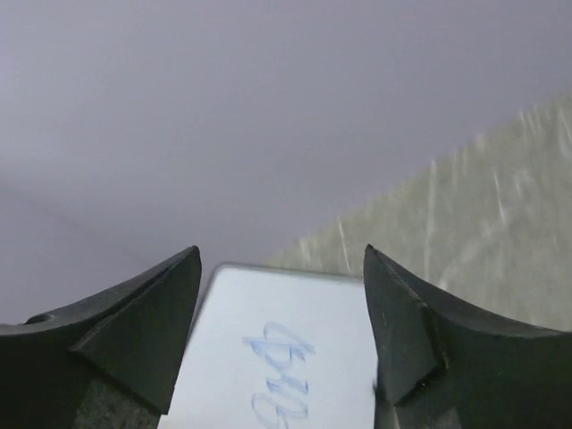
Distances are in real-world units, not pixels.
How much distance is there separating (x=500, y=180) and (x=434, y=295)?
56.1 centimetres

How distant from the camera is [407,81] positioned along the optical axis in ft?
1.904

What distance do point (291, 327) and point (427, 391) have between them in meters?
0.492

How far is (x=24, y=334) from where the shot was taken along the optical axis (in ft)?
0.192

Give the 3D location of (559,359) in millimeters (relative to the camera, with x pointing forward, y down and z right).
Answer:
(43, 18, 33)

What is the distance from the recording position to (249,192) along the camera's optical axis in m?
0.794

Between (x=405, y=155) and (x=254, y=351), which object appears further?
(x=405, y=155)

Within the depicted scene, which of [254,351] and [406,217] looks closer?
[254,351]

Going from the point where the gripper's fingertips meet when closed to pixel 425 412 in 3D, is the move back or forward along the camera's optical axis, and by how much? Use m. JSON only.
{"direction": "back", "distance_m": 0.068}

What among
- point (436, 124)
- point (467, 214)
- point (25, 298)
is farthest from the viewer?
point (25, 298)

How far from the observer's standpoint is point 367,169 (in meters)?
0.714

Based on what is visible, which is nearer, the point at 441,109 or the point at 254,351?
the point at 254,351

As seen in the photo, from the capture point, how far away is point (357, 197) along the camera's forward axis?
0.767 m

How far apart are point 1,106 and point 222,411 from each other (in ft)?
2.293

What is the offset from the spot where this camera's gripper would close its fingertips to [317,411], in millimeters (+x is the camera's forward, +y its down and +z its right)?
(316, 247, 38)

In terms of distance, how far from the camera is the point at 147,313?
0.315 ft

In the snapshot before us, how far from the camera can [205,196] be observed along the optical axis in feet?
2.679

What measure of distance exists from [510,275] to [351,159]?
1.147 ft

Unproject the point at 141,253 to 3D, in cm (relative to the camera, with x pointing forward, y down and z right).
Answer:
(101.1, 11.8, -43.7)

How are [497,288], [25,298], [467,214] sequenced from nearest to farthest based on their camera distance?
[497,288]
[467,214]
[25,298]

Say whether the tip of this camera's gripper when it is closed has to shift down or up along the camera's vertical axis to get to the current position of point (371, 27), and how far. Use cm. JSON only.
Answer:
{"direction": "up", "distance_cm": 29.9}

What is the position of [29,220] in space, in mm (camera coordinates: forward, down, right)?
(869, 19, -661)

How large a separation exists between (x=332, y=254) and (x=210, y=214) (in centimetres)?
31.3

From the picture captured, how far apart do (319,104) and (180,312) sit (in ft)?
1.835

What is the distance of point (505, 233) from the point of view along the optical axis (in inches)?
19.81

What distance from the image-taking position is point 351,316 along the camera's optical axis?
21.62 inches

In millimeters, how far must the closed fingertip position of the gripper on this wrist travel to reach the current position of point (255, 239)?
759
